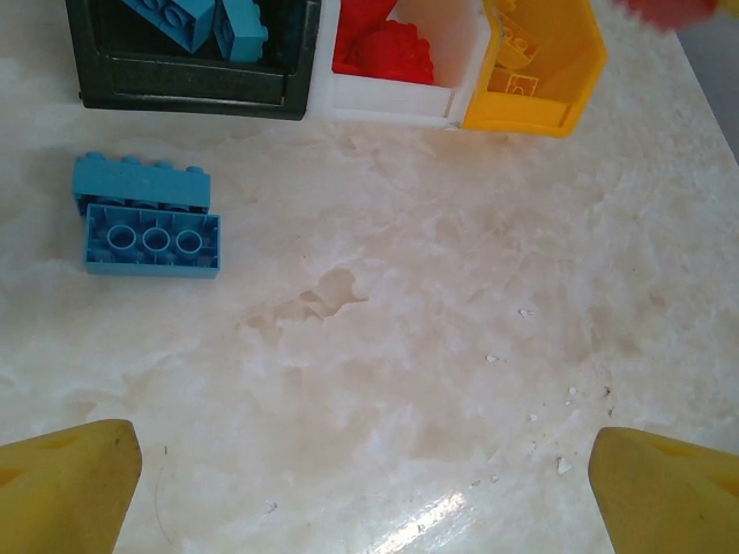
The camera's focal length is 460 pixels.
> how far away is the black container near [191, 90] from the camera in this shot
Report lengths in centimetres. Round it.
25 cm
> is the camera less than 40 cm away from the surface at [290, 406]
yes
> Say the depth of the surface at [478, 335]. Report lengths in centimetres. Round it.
33 cm
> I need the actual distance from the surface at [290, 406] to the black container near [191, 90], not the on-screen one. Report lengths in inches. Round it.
7 in
